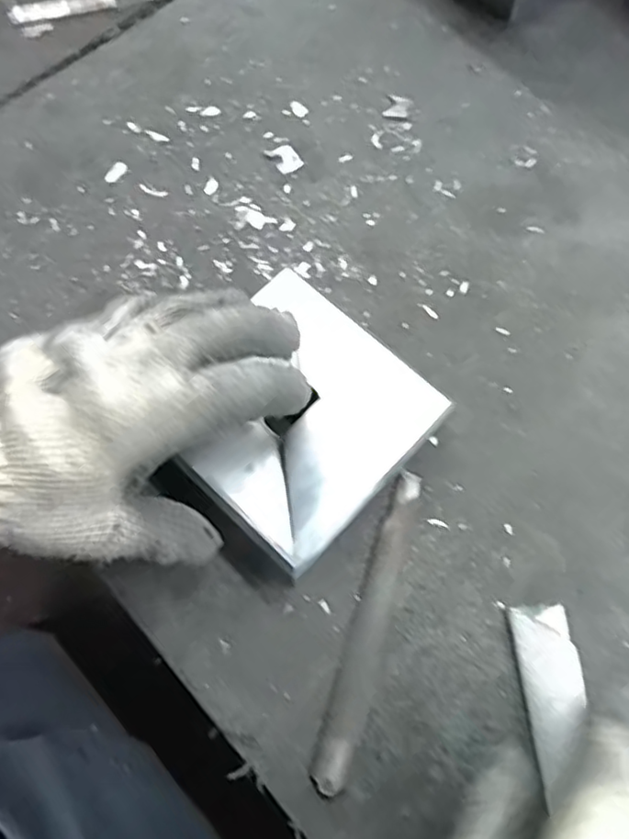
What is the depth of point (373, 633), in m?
0.341
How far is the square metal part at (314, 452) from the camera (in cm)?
34.8
